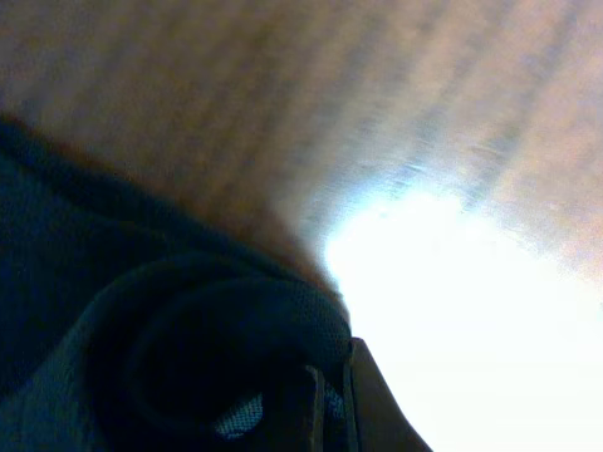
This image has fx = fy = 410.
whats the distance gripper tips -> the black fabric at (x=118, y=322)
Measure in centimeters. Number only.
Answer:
4.7
